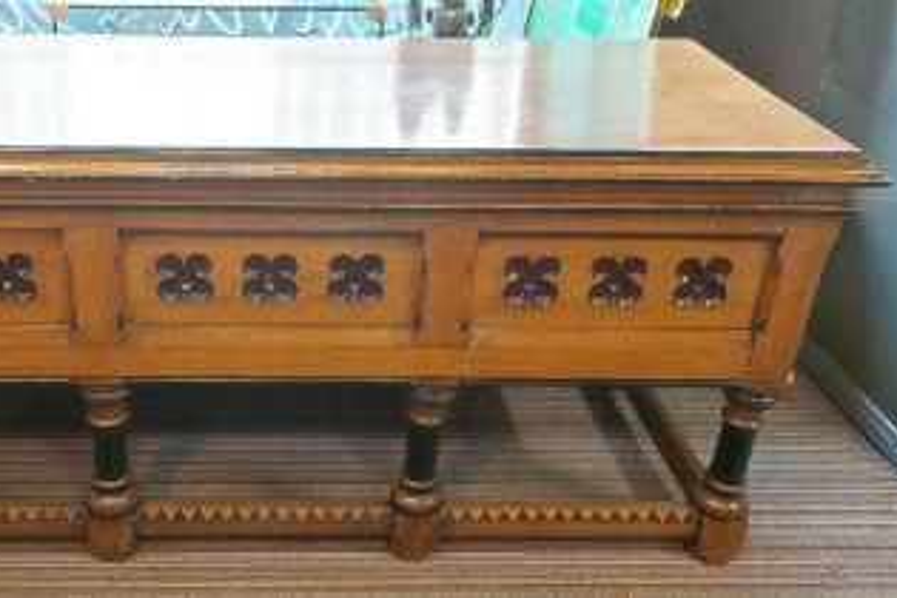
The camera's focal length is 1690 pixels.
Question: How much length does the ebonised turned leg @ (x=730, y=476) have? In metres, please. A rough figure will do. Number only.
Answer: 0.3

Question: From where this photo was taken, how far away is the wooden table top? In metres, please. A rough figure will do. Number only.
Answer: 2.8

